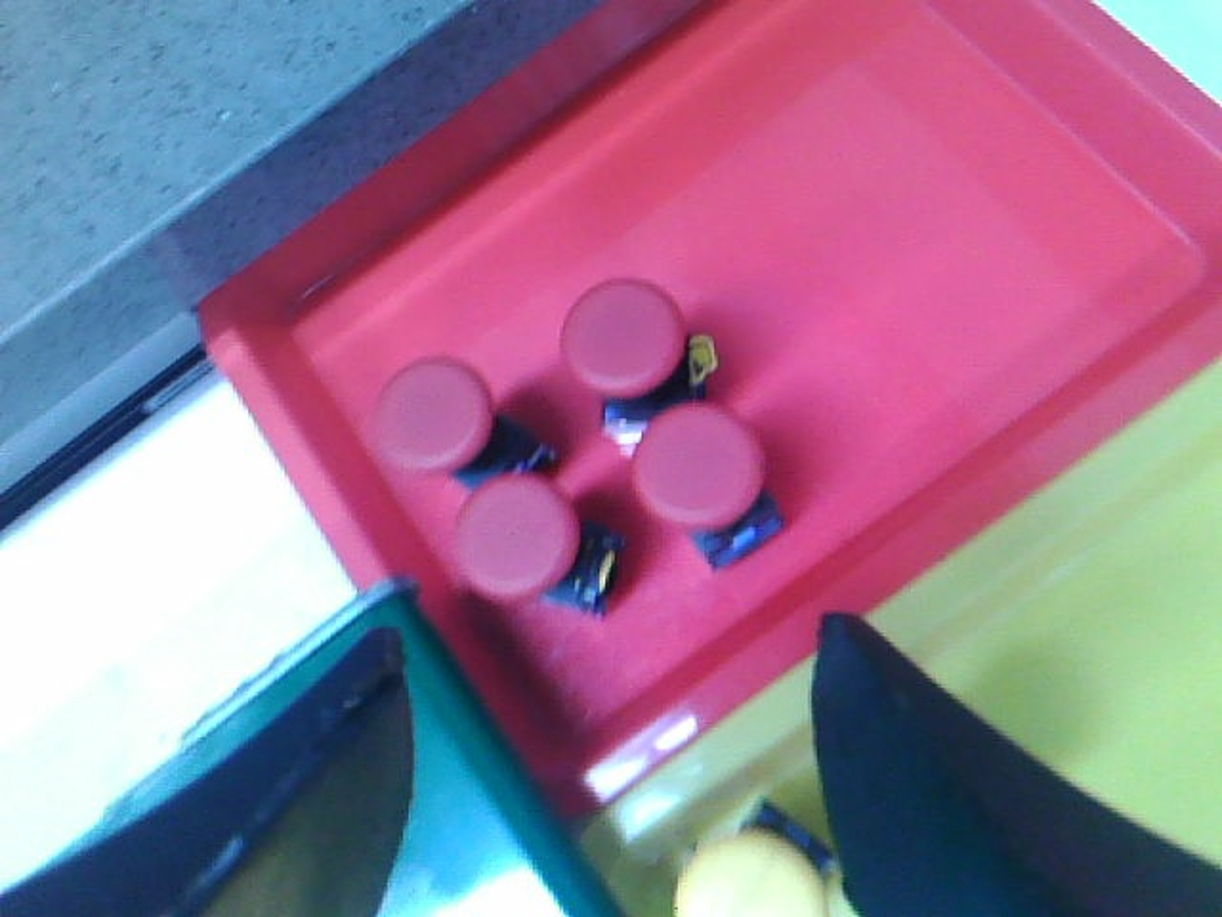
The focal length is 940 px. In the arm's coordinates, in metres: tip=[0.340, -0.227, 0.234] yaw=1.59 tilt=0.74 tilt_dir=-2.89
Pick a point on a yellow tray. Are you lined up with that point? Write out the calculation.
Yellow tray: pixel (1070, 612)
Going straight down, the gripper lands at: (753, 746)
Gap right in the image ≈ 0.101 m
Gap up in the image ≈ 0.040 m
Image right, in the arm's axes = (cos(yaw), sin(yaw)) = (cos(1.59), sin(1.59)) = (-0.019, 1.000)
Image up, in the arm's axes = (-sin(yaw), cos(yaw)) = (-1.000, -0.019)
Move = gap right · image right + gap up · image up = 0.101 · (-0.019, 1.000) + 0.040 · (-1.000, -0.019) = (-0.042, 0.100) m
Goal = tip + move = (0.340, -0.227) + (-0.042, 0.100) = (0.298, -0.127) m
Length of the move = √((-0.042)² + 0.100²) = 0.108 m
Lined up (within 0.02 m)? 0.108 ≥ 0.02, so no
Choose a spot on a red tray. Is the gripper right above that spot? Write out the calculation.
Red tray: pixel (917, 251)
Going straight down, the gripper lands at: (753, 746)
Gap right in the image ≈ 0.069 m
Gap up in the image ≈ 0.170 m
Image right, in the arm's axes = (cos(yaw), sin(yaw)) = (cos(1.59), sin(1.59)) = (-0.019, 1.000)
Image up, in the arm's axes = (-sin(yaw), cos(yaw)) = (-1.000, -0.019)
Move = gap right · image right + gap up · image up = 0.069 · (-0.019, 1.000) + 0.170 · (-1.000, -0.019) = (-0.171, 0.066) m
Goal = tip + move = (0.340, -0.227) + (-0.171, 0.066) = (0.169, -0.161) m
Length of the move = √((-0.171)² + 0.066²) = 0.183 m
Lined up (within 0.02 m)? 0.183 ≥ 0.02, so no
